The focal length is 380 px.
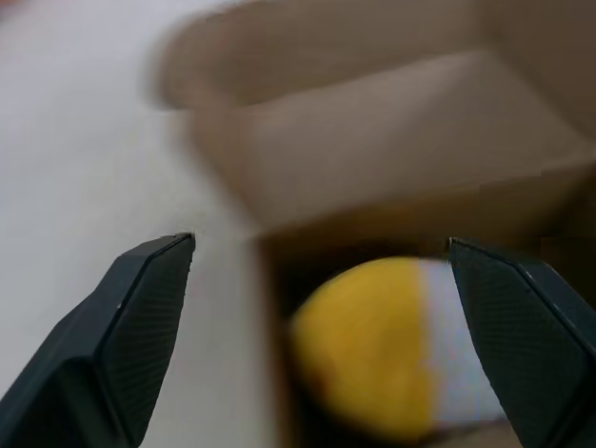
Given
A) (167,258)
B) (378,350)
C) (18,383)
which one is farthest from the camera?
(378,350)

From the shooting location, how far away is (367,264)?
14.1 cm

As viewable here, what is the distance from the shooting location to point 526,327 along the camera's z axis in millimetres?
69

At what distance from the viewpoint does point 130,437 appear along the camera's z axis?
0.065 metres

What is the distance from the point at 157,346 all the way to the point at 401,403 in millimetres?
82

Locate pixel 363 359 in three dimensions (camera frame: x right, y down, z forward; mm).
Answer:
(22, 45, 124)

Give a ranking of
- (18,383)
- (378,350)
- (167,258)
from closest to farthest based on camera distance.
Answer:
(18,383), (167,258), (378,350)

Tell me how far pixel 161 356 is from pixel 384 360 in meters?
0.074

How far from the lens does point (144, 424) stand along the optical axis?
70 millimetres

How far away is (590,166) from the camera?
14.3cm

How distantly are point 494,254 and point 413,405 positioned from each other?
63 millimetres

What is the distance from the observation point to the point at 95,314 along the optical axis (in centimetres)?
6.1

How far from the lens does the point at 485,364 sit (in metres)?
0.086

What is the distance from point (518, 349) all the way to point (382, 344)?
5.5 cm

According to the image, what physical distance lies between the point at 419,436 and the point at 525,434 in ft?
0.181

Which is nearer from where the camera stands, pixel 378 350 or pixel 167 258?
pixel 167 258

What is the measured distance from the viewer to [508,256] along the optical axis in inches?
3.11

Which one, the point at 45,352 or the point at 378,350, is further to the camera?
the point at 378,350

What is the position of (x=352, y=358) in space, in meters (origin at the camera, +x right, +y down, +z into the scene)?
(0.018, 0.045, 0.125)

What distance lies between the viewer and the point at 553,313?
0.207 ft

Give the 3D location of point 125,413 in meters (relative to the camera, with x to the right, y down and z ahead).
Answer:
(-0.029, 0.032, 0.062)

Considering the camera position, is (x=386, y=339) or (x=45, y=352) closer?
(x=45, y=352)
